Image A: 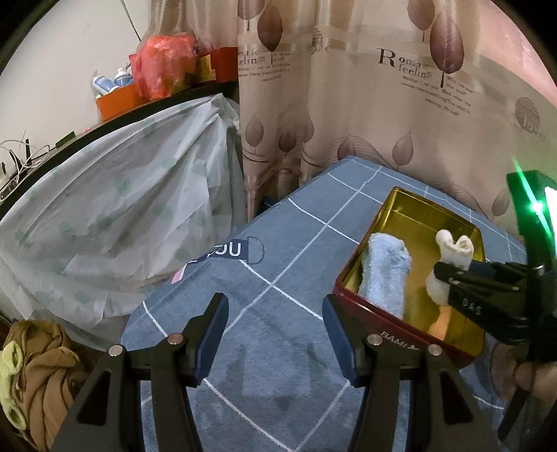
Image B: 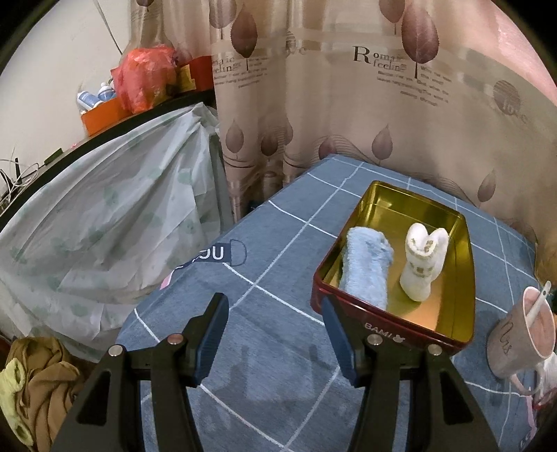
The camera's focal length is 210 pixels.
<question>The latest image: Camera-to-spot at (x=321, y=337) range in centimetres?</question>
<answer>The depth is 18.8 cm.</answer>
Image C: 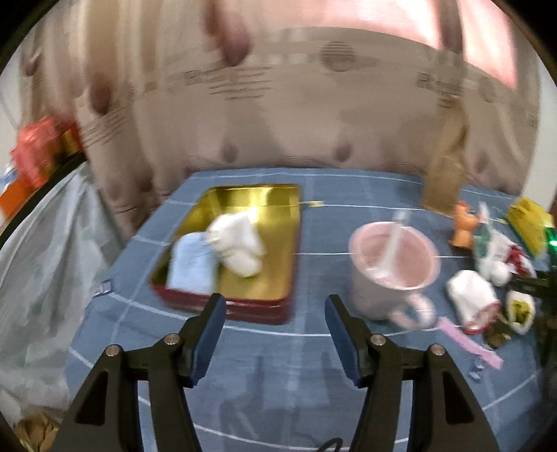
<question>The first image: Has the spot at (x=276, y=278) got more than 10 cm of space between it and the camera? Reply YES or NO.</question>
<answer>YES.</answer>
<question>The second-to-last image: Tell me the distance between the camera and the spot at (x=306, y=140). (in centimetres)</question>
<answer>Maybe 50.5 cm.</answer>
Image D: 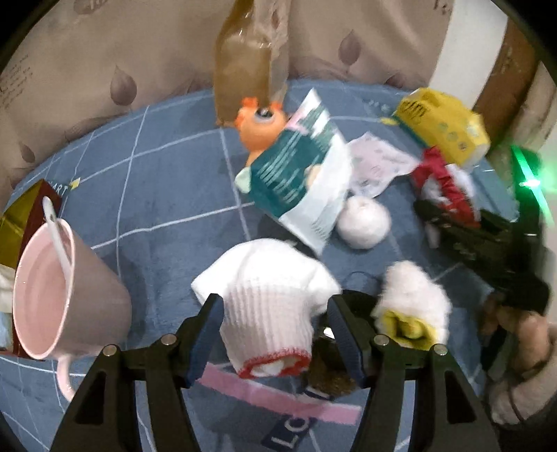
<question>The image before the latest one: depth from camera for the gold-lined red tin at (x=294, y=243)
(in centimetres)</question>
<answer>Somewhere near 25.4 cm.</answer>
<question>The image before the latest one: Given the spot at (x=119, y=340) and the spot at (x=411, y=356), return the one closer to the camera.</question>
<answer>The spot at (x=411, y=356) is nearer the lens.</answer>
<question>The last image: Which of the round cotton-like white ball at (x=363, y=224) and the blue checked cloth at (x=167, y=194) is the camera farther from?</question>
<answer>The blue checked cloth, by depth.</answer>
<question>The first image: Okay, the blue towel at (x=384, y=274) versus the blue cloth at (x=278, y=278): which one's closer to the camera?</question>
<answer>That's the blue towel.</answer>
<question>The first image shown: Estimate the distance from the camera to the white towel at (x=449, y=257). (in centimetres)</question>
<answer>Estimated at 15.8 cm.</answer>
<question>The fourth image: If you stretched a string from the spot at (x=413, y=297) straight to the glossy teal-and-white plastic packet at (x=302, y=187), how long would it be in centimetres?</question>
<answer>My estimate is 9.6 cm.</answer>
